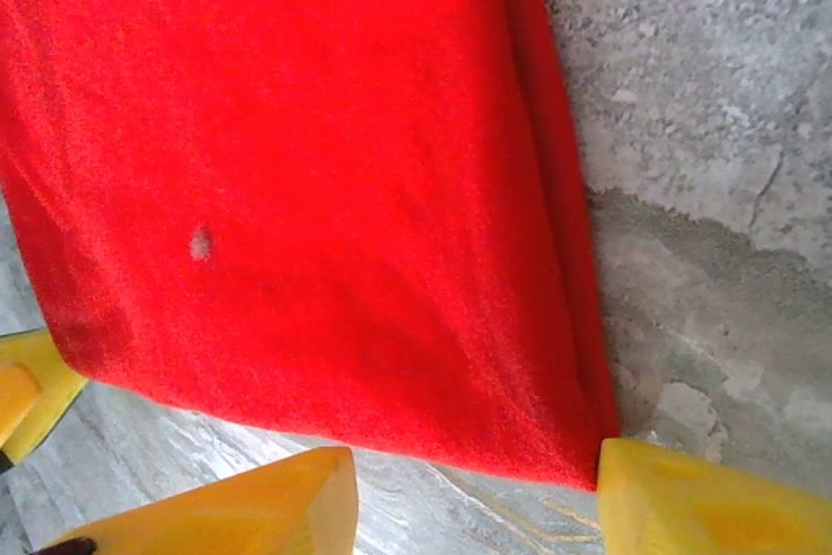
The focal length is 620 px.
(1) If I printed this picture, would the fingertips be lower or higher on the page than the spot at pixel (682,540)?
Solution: Higher
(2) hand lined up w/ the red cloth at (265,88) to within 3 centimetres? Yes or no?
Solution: No
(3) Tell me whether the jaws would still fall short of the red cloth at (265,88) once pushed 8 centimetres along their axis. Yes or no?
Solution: No
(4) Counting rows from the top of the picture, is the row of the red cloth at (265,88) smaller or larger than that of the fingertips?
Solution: Smaller
